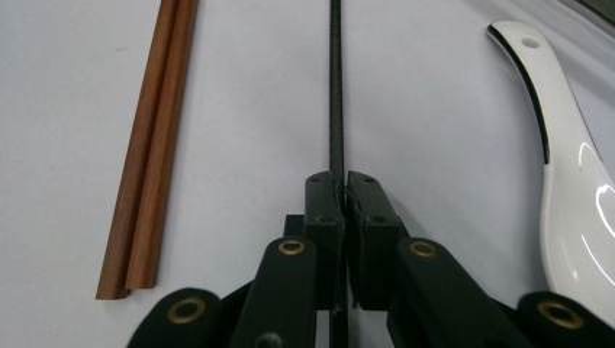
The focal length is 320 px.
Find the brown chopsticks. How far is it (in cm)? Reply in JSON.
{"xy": [148, 158], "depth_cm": 11.4}
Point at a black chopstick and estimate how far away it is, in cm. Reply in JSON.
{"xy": [335, 87], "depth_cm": 12.2}
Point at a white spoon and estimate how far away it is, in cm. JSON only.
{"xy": [573, 202], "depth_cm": 10.4}
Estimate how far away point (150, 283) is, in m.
0.100
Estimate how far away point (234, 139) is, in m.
0.117
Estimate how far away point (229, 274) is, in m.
0.102
